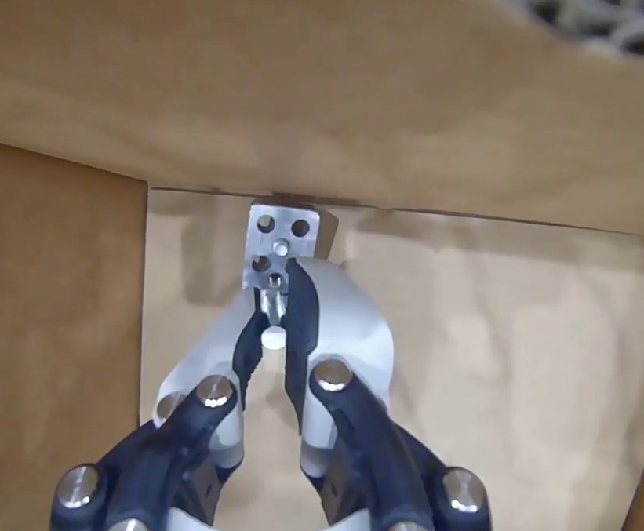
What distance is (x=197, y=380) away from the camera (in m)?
0.087

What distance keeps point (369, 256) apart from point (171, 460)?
0.104 meters

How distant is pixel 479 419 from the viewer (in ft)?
0.503

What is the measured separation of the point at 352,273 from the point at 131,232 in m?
0.091

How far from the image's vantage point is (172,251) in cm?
15.5

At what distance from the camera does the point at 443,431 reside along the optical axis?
0.507 feet

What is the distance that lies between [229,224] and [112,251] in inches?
1.81

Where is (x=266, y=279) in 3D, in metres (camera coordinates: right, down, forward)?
(-0.022, 0.006, 0.136)

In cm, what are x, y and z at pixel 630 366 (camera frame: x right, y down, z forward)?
(11.9, 3.9, 14.8)

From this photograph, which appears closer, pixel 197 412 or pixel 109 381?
pixel 197 412

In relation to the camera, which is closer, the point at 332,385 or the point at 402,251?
the point at 332,385

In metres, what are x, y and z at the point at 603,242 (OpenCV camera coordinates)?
(0.103, -0.008, 0.145)

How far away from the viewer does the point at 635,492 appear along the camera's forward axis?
152 mm

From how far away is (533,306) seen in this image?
5.87 inches

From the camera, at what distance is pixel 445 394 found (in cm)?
15.3

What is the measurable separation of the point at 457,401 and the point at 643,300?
0.260 feet

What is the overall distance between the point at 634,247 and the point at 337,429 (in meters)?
0.136

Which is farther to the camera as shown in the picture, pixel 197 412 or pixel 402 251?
pixel 402 251

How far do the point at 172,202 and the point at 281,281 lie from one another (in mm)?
61

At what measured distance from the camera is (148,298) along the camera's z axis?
156 millimetres

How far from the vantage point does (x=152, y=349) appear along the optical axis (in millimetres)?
158
